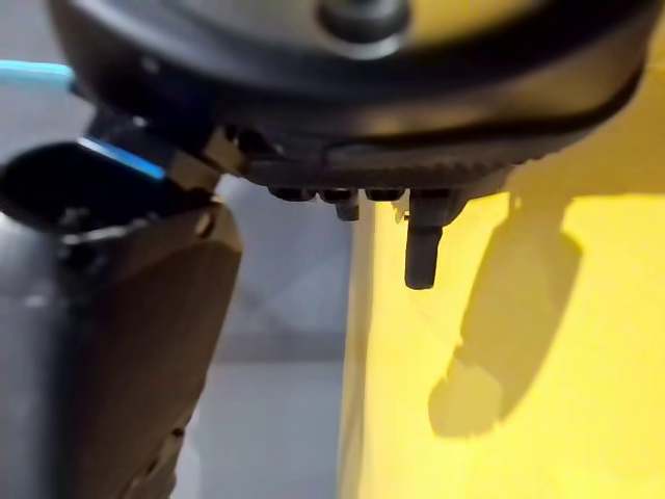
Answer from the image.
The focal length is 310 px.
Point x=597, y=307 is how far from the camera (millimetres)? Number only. 109
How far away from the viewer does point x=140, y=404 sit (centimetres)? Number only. 7
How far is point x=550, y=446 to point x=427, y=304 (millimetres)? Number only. 104
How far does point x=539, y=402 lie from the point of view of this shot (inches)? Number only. 5
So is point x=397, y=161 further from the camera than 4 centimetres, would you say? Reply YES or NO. YES
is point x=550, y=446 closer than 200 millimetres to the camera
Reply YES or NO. YES
